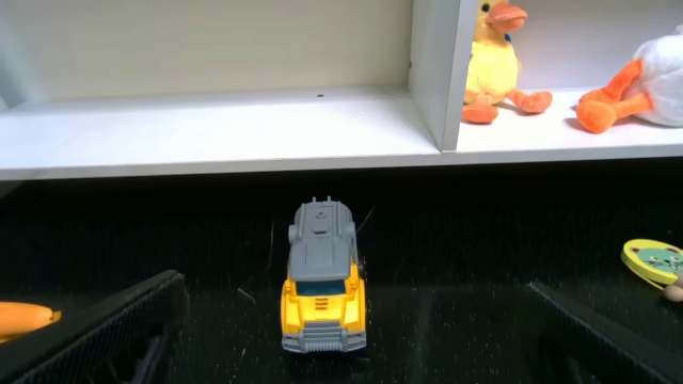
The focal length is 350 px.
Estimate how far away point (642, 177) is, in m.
0.414
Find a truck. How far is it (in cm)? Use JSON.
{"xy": [323, 287], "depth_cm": 22.5}
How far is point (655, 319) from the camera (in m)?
0.255
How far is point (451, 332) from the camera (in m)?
0.255
